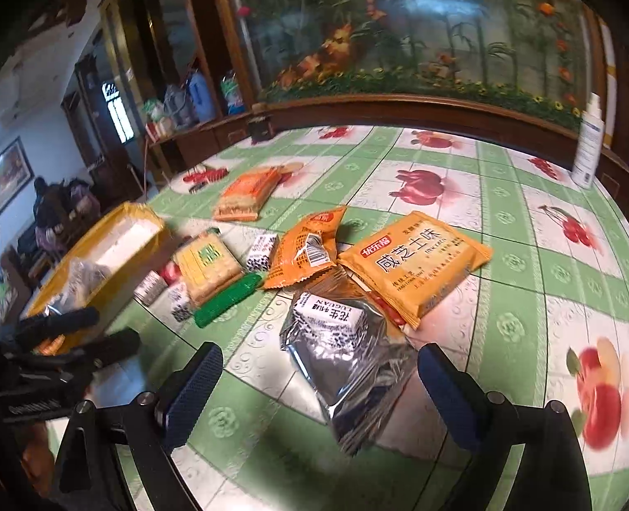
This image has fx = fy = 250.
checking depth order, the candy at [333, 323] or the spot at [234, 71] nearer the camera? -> the candy at [333, 323]
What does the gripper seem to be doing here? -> Picking up or sorting packaged snacks
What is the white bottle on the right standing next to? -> The glass tank
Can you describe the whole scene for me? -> A black two-jawed gripper reaches over a table covered with a green and white checked cloth printed with fruit. Several packaged snacks in orange, silver and other wrappers lie in the middle, with a yellow container to the left. Behind the table is a wood-framed glass tank with plants and flowers, and a room with a framed picture is visible on the left.
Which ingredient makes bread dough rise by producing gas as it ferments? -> Yeast
